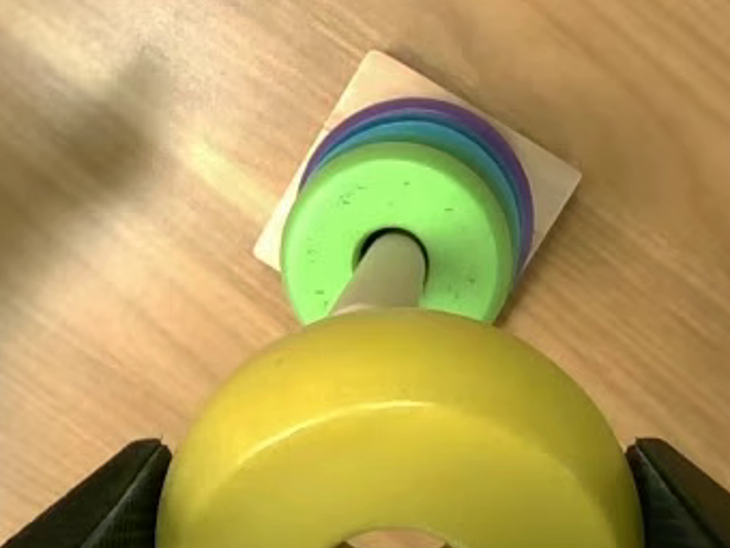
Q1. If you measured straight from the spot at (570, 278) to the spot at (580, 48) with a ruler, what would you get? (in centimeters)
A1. 8.3 cm

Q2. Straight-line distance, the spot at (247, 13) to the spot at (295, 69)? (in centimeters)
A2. 2.7 cm

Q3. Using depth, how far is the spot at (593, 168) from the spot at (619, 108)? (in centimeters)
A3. 2.3 cm

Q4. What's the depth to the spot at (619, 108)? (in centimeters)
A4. 29.0 cm

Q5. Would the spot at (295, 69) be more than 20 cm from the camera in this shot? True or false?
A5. true

